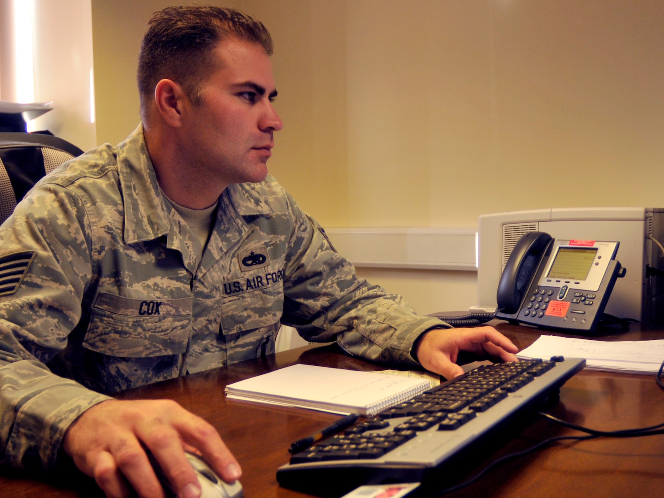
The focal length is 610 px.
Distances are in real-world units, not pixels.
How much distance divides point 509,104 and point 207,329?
1367mm

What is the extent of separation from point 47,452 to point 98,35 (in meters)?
1.86

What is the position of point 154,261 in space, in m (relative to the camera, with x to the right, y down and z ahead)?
(-0.31, 0.02, 1.08)

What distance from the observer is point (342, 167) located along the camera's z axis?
2510 millimetres

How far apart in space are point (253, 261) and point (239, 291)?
72 mm

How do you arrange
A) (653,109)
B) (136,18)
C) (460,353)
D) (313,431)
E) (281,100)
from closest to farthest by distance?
(313,431)
(460,353)
(653,109)
(136,18)
(281,100)

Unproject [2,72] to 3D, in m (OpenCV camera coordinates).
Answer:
(-1.19, -0.63, 2.21)

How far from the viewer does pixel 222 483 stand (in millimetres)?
499

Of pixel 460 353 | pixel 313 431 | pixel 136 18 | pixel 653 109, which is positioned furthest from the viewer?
pixel 136 18

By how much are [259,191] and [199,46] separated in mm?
322

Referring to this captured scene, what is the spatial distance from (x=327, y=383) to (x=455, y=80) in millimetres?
1590

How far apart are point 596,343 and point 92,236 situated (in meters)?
0.91

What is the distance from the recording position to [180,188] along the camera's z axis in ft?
3.99

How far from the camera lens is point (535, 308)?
1370 millimetres

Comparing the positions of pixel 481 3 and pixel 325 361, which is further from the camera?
pixel 481 3

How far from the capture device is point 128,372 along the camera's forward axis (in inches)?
42.8

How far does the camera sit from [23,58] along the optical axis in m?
2.26

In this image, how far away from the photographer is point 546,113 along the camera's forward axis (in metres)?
1.99

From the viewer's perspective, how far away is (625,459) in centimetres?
58

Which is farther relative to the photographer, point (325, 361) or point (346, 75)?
point (346, 75)

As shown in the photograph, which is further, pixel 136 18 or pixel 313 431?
pixel 136 18

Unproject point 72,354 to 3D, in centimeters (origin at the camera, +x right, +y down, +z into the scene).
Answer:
(-46, 19, 109)

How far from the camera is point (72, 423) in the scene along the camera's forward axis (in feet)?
1.94
